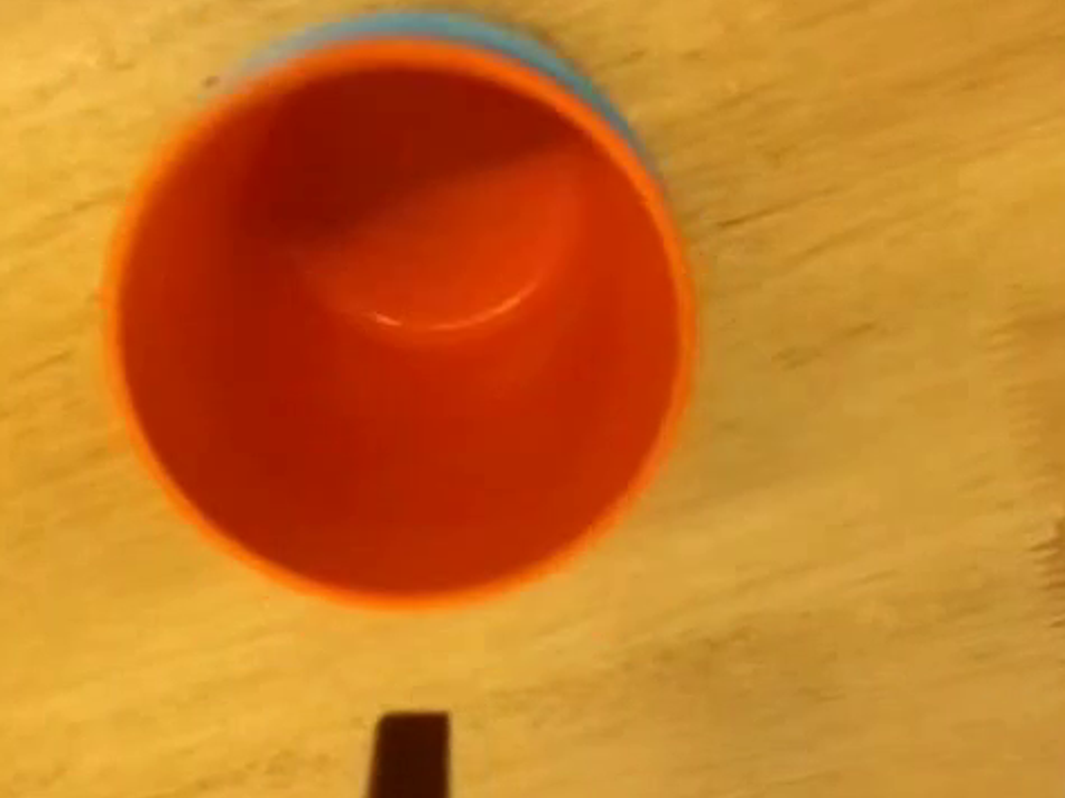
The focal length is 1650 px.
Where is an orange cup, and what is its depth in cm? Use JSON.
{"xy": [400, 285], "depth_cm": 30.5}
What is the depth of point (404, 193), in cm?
29.7
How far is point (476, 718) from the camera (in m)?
0.36
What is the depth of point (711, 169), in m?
0.30
